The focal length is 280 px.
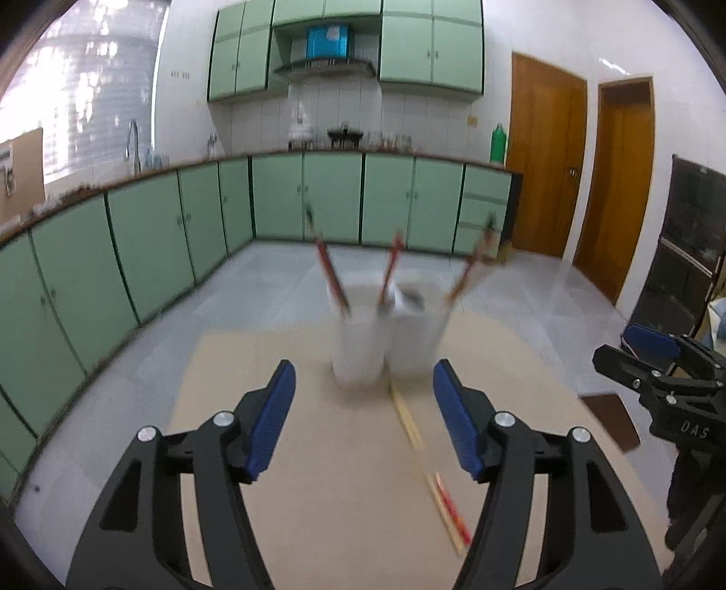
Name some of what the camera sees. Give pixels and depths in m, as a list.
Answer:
- beige tabletop (291, 454): 0.256 m

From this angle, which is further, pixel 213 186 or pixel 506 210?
pixel 506 210

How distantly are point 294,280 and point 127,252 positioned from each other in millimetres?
1015

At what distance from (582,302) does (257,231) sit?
272.4 cm

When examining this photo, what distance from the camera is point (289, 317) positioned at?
4.418 ft

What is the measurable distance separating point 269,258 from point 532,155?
2514 mm

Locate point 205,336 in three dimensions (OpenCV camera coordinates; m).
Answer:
(-0.271, 0.066, 0.415)

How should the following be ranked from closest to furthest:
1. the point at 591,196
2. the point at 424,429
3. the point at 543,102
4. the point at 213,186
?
the point at 424,429, the point at 213,186, the point at 543,102, the point at 591,196

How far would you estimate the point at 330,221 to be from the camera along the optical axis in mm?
2132

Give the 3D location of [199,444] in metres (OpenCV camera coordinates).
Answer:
(-0.047, 0.041, 0.060)

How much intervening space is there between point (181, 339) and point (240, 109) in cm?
238.3

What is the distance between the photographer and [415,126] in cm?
210.3

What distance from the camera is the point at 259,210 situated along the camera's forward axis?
2.157 m

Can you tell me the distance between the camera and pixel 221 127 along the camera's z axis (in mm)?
2081

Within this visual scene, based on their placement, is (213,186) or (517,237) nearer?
(213,186)

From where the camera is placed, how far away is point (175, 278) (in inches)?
52.04

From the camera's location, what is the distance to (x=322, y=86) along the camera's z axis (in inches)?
78.77

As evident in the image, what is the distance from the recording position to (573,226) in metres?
2.256
